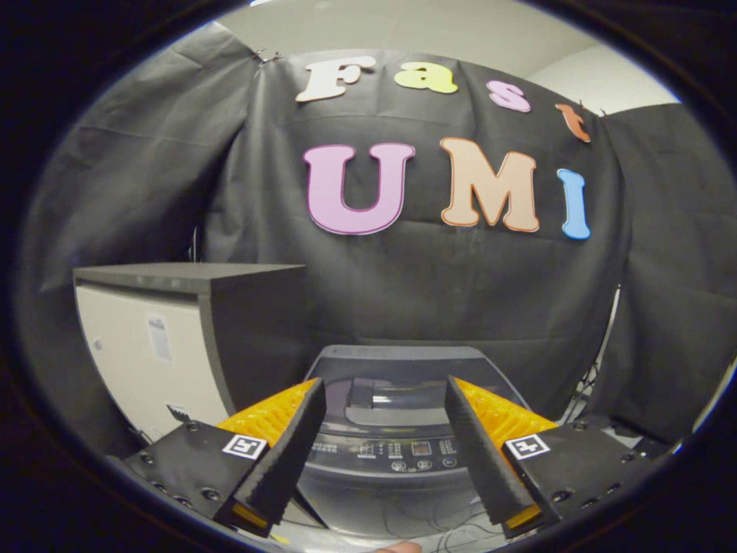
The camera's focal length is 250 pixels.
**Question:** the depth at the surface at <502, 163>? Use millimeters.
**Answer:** 431 mm.

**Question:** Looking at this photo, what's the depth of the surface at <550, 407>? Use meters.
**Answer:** 0.464 m.

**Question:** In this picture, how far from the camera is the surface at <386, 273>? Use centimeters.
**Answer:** 47.3 cm.

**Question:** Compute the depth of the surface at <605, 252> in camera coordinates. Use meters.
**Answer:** 0.412 m.

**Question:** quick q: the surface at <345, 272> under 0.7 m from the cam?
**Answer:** Yep.

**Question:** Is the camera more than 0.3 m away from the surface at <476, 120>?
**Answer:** Yep.

